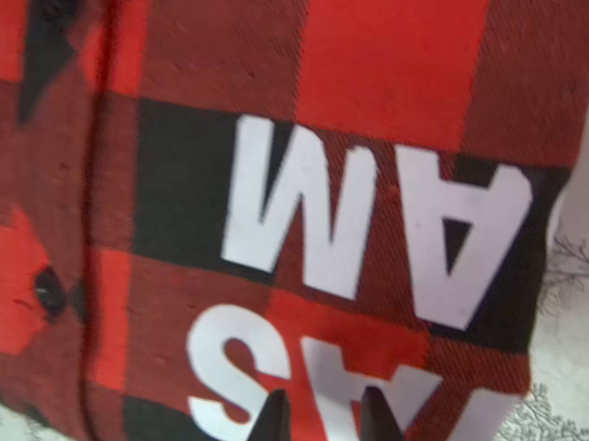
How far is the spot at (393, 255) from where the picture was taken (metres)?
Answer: 0.100 metres.
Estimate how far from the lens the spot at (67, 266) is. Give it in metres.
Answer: 0.124 metres.
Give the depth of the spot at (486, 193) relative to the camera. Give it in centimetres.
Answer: 9.0 centimetres.
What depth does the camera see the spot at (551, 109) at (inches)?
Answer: 3.3 inches.
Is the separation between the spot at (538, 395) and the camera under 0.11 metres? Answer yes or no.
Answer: No.
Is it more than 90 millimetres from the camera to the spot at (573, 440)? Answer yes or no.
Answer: Yes.
